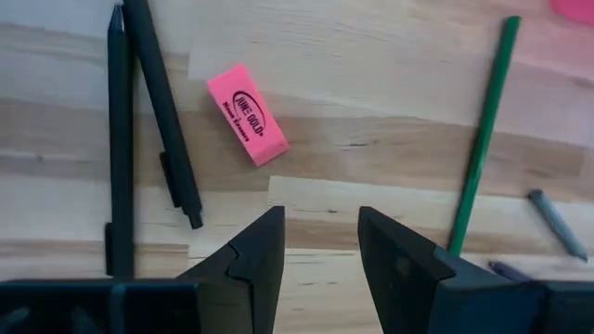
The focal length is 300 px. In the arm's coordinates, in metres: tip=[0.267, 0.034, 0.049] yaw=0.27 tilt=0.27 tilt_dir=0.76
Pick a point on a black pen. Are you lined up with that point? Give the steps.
Black pen: pixel (176, 165)
Where the gripper would land: (289, 178)
Offset right in the picture ≈ -0.059 m
Offset up in the picture ≈ 0.011 m
Picture right, in the arm's axes = (cos(yaw), sin(yaw)) = (cos(0.27), sin(0.27)) = (0.964, 0.267)
Picture up, in the arm's axes = (-sin(yaw), cos(yaw)) = (-0.267, 0.964)
Move = offset right × picture right + offset up × picture up = -0.059 × (0.964, 0.267) + 0.011 × (-0.267, 0.964) = (-0.060, -0.005) m
Target = tip + move = (0.267, 0.034) + (-0.060, -0.005) = (0.207, 0.029) m
Distance to move = √((-0.060)² + (-0.005)²) = 0.060 m
Lined up (within 0.02 m)? 0.060 ≥ 0.02, so no
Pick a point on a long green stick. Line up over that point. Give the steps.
Long green stick: pixel (502, 61)
Where the gripper would land: (289, 178)
Offset right in the picture ≈ 0.134 m
Offset up in the picture ≈ 0.067 m
Picture right, in the arm's axes = (cos(yaw), sin(yaw)) = (cos(0.27), sin(0.27)) = (0.964, 0.267)
Picture up, in the arm's axes = (-sin(yaw), cos(yaw)) = (-0.267, 0.964)
Move = offset right × picture right + offset up × picture up = 0.134 × (0.964, 0.267) + 0.067 × (-0.267, 0.964) = (0.111, 0.100) m
Target = tip + move = (0.267, 0.034) + (0.111, 0.100) = (0.378, 0.134) m
Distance to move = √(0.111² + 0.100²) = 0.149 m
Lined up before moving (within 0.02 m)? 0.149 ≥ 0.02, so no
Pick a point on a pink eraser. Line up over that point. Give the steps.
Pink eraser: pixel (232, 87)
Where the gripper would land: (289, 178)
Offset right in the picture ≈ -0.030 m
Offset up in the picture ≈ 0.050 m
Picture right, in the arm's axes = (cos(yaw), sin(yaw)) = (cos(0.27), sin(0.27)) = (0.964, 0.267)
Picture up, in the arm's axes = (-sin(yaw), cos(yaw)) = (-0.267, 0.964)
Move = offset right × picture right + offset up × picture up = -0.030 × (0.964, 0.267) + 0.050 × (-0.267, 0.964) = (-0.042, 0.040) m
Target = tip + move = (0.267, 0.034) + (-0.042, 0.040) = (0.225, 0.074) m
Distance to move = √((-0.042)² + 0.040²) = 0.058 m
Lined up before moving (within 0.02 m)? 0.058 ≥ 0.02, so no
